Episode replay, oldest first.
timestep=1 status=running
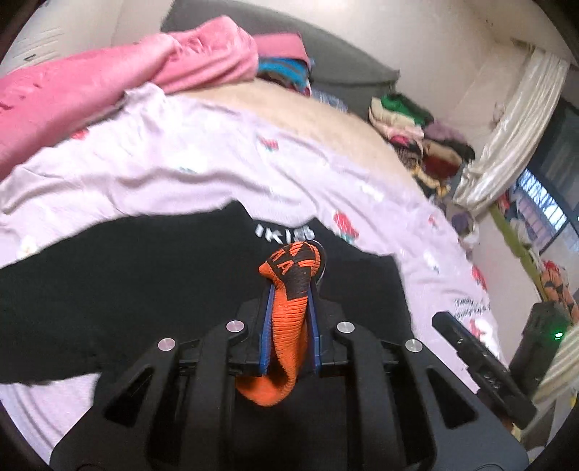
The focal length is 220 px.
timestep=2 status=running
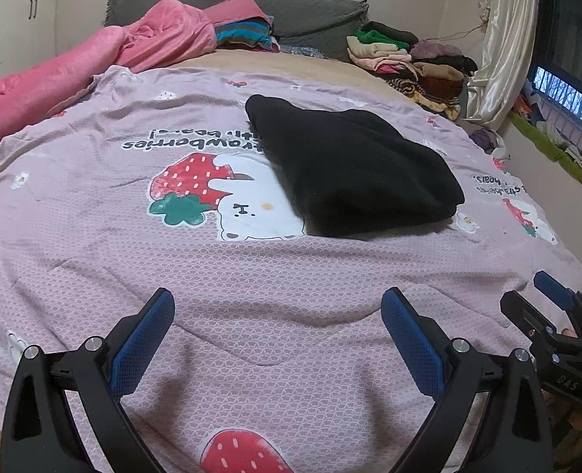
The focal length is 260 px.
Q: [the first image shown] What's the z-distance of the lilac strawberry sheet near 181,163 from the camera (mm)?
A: 304
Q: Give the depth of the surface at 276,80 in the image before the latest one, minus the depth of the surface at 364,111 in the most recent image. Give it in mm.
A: 942
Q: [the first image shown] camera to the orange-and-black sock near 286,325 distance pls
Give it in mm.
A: 88
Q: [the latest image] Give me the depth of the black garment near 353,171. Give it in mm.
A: 198
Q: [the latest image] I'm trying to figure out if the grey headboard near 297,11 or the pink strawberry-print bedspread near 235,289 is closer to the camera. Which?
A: pink strawberry-print bedspread
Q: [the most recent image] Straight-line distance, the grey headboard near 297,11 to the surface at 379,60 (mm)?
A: 777
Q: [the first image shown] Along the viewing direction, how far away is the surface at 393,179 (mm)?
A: 842
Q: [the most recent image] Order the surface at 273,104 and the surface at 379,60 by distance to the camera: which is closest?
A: surface at 273,104
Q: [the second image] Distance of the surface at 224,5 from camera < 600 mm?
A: no
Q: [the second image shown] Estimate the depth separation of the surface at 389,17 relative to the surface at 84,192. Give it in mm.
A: 1349
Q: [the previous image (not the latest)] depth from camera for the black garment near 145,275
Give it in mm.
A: 178
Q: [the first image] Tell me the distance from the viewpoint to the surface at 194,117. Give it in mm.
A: 465
